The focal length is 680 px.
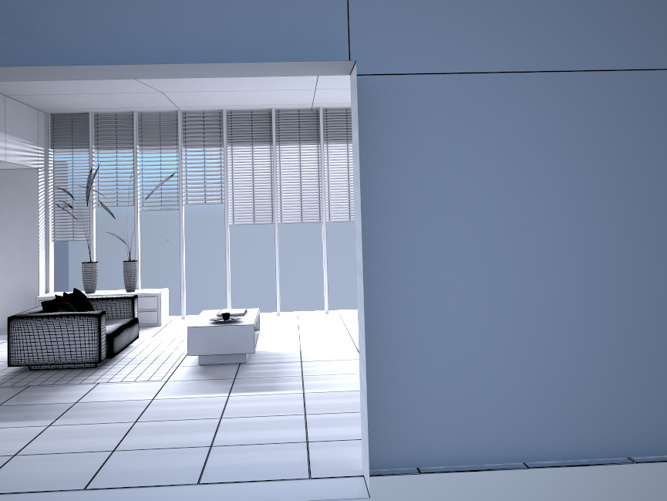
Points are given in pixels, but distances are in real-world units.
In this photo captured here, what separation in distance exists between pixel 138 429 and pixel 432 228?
2.49 metres

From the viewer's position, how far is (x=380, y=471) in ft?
12.8

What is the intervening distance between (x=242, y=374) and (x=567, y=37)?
13.4 ft

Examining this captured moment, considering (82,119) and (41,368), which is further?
(82,119)

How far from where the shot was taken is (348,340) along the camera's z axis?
7.90 m

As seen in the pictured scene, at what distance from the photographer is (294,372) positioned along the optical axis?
638 cm

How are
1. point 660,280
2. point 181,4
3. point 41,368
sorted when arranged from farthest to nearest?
point 41,368 > point 660,280 > point 181,4

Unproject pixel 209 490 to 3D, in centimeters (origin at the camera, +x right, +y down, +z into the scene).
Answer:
(-65, 125, 371)

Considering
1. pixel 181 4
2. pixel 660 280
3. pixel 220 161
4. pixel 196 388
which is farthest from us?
pixel 220 161

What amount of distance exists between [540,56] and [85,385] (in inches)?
183

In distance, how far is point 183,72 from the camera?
363cm

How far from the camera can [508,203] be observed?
3915 mm

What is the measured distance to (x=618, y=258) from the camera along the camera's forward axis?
156 inches

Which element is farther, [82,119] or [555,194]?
[82,119]

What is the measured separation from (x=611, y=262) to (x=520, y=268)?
21.0 inches

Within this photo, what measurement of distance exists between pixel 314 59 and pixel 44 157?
718 cm

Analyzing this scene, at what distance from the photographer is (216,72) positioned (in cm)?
365

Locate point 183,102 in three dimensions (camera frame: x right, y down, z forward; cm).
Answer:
(-208, -204, 921)

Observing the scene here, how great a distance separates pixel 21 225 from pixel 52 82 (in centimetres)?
268

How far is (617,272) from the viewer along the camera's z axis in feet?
13.0

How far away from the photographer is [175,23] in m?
3.75

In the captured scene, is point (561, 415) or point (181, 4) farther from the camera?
point (561, 415)

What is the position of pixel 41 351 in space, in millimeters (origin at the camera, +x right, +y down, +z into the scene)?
(-2807, 964, 6623)
